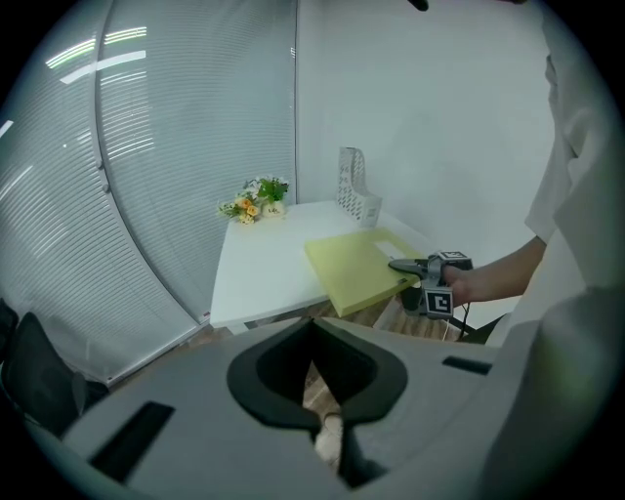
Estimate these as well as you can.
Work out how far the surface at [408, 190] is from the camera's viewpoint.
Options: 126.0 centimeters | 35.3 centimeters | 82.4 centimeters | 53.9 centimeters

82.4 centimeters

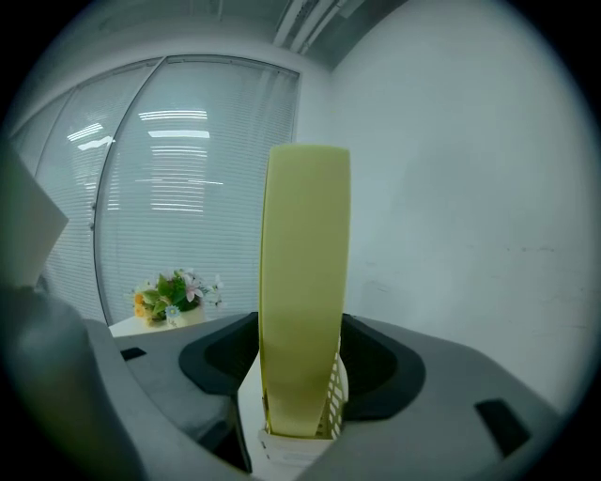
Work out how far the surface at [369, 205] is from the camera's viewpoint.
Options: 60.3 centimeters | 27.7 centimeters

60.3 centimeters

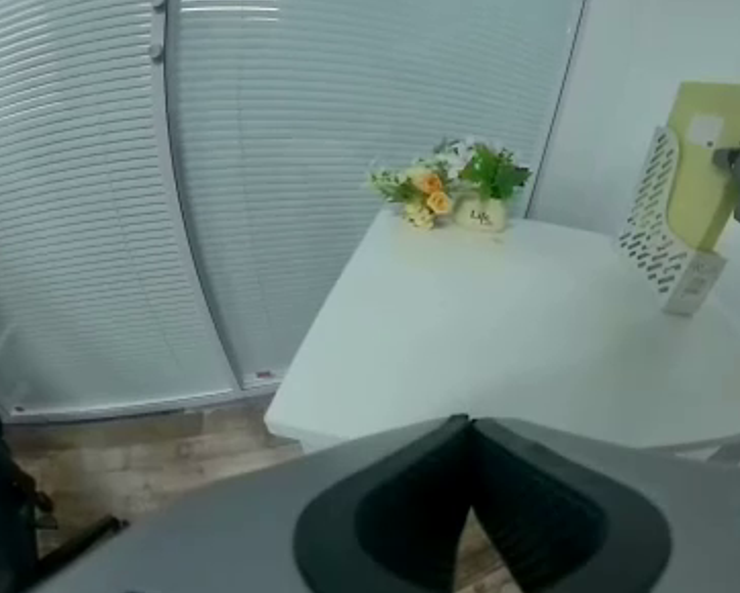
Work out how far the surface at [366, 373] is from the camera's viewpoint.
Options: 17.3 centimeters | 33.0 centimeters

33.0 centimeters

